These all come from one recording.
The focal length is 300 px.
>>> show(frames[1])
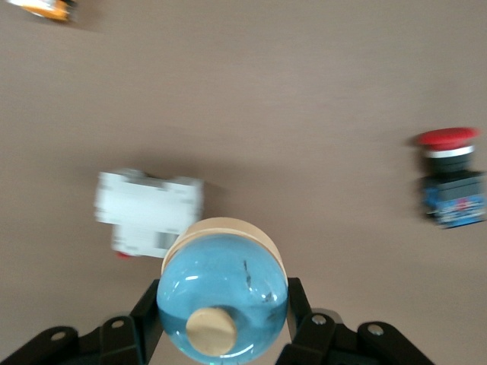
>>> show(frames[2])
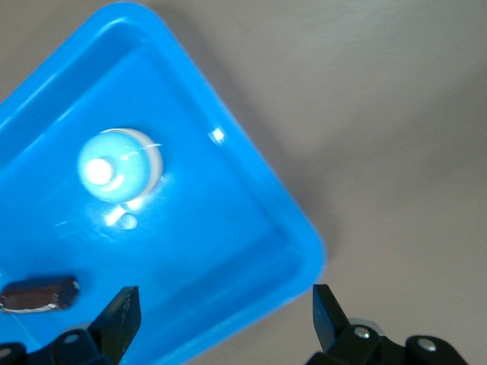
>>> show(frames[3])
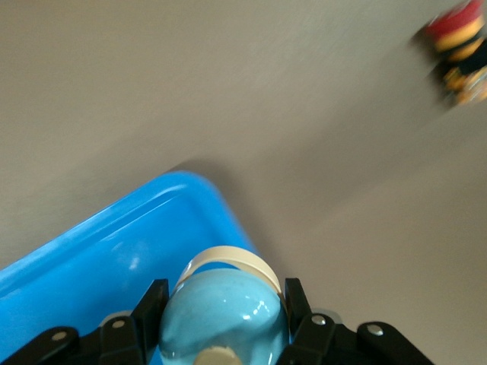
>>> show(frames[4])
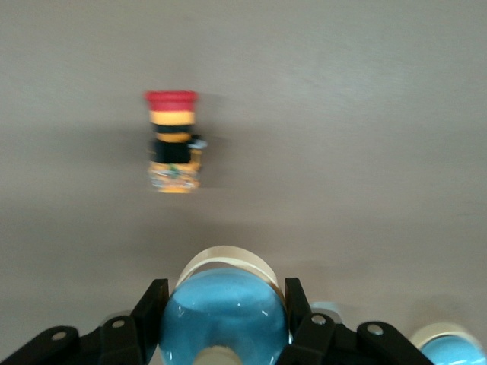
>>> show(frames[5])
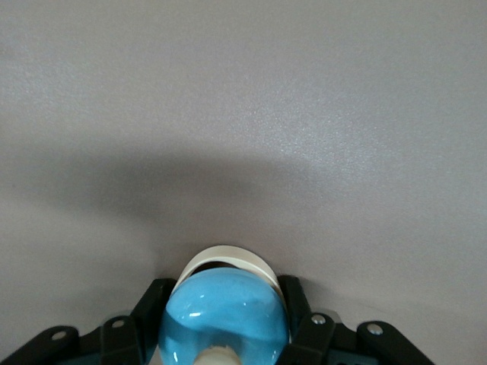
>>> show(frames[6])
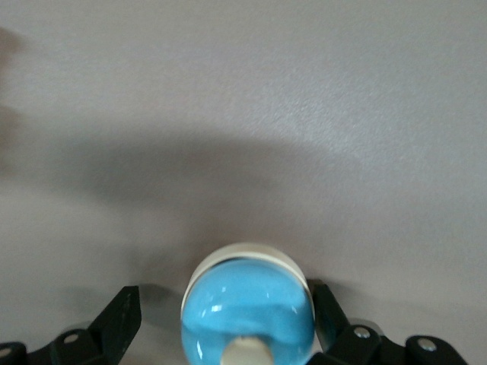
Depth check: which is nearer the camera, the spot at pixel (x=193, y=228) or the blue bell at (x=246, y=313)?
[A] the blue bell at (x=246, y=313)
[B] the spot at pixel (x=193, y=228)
A
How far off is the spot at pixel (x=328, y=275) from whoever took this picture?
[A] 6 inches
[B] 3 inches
A
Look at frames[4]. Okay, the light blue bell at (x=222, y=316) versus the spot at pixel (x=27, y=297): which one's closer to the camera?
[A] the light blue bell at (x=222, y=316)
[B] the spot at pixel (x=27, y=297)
A
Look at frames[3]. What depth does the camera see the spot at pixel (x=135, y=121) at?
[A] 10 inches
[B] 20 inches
A
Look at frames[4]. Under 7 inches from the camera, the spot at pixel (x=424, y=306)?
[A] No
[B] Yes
A
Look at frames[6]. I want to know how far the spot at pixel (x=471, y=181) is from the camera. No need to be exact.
5 inches.
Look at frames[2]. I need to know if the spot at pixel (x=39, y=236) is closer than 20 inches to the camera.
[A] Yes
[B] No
A
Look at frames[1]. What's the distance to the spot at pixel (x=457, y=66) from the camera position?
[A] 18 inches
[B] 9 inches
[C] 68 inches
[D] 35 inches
B
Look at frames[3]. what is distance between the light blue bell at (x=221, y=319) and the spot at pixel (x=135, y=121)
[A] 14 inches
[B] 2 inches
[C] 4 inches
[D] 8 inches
D
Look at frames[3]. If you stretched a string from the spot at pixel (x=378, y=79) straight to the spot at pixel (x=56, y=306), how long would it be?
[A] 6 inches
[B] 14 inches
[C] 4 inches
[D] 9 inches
B
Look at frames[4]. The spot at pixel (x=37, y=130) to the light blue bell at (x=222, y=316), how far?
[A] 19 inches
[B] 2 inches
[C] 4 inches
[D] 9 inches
D
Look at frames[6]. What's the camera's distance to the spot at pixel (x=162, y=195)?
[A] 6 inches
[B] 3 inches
A
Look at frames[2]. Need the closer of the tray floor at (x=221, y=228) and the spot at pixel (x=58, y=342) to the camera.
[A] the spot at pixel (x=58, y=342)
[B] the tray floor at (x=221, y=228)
A
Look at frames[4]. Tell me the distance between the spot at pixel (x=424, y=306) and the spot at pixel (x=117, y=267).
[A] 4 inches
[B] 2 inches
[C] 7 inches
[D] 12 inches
D
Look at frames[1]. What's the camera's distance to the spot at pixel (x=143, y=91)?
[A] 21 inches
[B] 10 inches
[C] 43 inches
B
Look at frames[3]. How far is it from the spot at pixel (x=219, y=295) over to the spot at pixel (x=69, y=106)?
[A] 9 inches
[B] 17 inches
A
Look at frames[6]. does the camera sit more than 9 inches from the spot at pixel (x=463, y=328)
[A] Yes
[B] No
B
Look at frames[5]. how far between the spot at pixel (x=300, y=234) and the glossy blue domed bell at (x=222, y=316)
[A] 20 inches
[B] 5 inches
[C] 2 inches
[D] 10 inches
C
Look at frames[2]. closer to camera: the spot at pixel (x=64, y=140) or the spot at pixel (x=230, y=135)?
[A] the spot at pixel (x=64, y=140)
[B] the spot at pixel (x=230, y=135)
B
